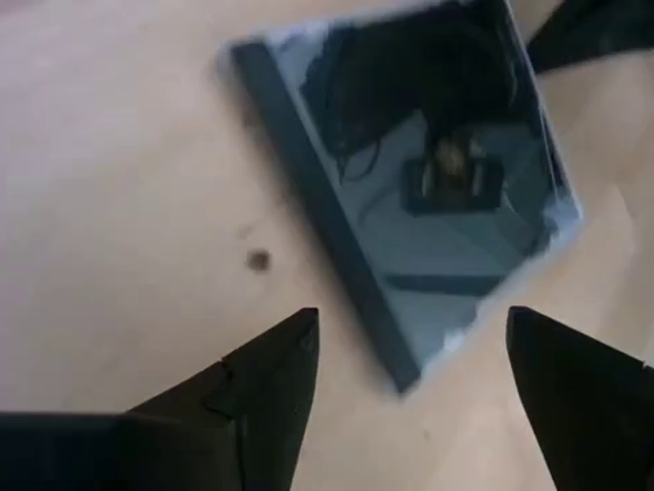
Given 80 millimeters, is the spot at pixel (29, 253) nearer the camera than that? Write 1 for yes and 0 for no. 0
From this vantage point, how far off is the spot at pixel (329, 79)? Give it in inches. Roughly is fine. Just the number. 6
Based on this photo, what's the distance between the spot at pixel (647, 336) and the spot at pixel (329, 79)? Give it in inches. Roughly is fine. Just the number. 10
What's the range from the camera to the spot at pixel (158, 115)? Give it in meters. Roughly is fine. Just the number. 0.13
